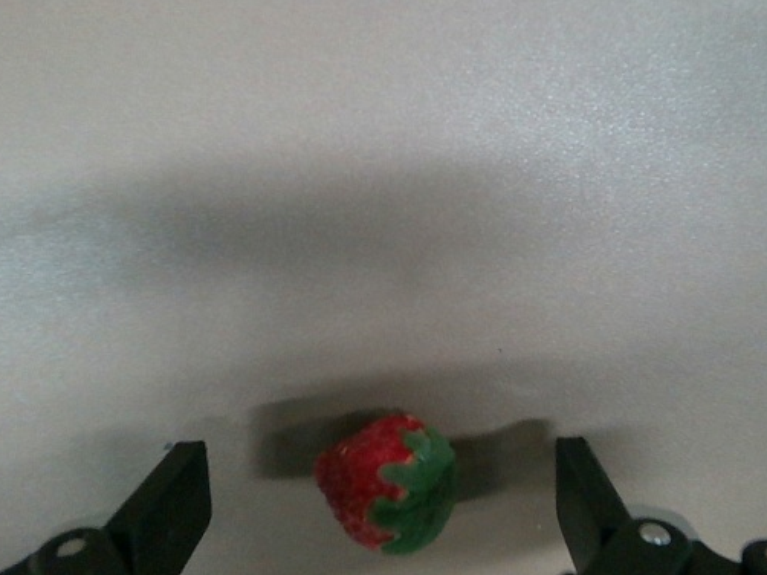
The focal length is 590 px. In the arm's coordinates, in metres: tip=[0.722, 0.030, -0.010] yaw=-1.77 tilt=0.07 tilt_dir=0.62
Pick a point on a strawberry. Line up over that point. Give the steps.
Strawberry: at (385, 480)
Spot straight below the gripper: (383, 450)
Gap right in the image ≈ 0.003 m
Gap up in the image ≈ 0.004 m
Image right, in the arm's axes = (cos(yaw), sin(yaw)) = (cos(-1.77), sin(-1.77)) = (-0.198, -0.980)
Image up, in the arm's axes = (-sin(yaw), cos(yaw)) = (0.980, -0.198)
Move = gap right × image right + gap up × image up = 0.003 × (-0.198, -0.980) + 0.004 × (0.980, -0.198) = (0.003, -0.004) m
Target = tip + move = (0.722, 0.030) + (0.003, -0.004) = (0.725, 0.026) m
Length of the move = √(0.003² + (-0.004)²) = 0.005 m
Lined up before moving (within 0.02 m)? 0.005 < 0.02, so yes
